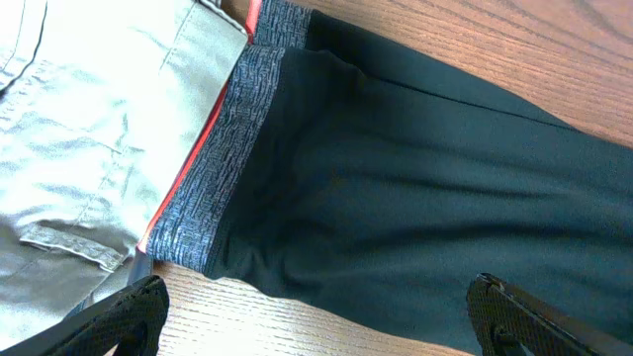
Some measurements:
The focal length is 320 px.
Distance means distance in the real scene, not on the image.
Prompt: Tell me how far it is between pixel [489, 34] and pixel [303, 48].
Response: Estimated: 6.4 inches.

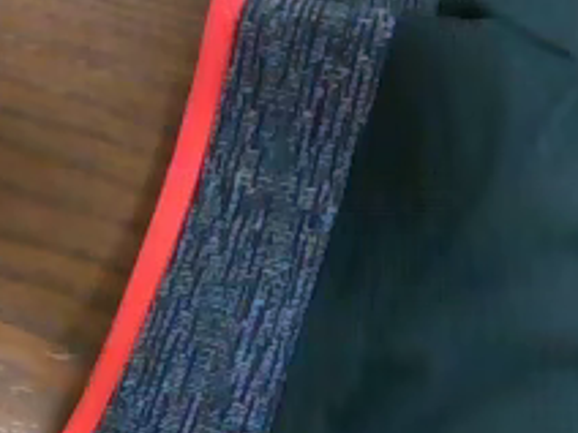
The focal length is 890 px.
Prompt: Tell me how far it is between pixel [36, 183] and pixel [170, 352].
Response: Estimated: 2.2 inches.

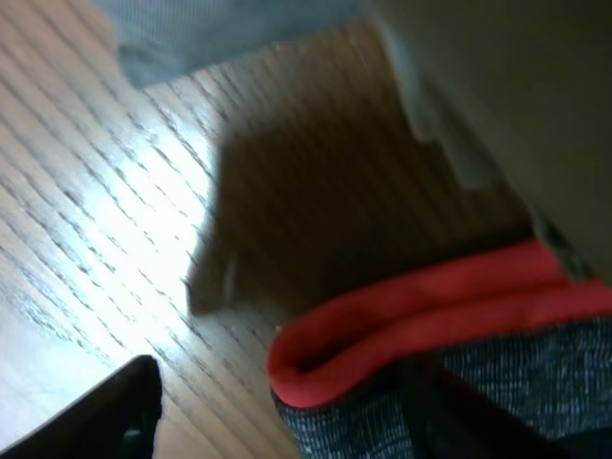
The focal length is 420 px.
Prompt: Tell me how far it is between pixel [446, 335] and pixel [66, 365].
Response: Estimated: 4.0 inches.

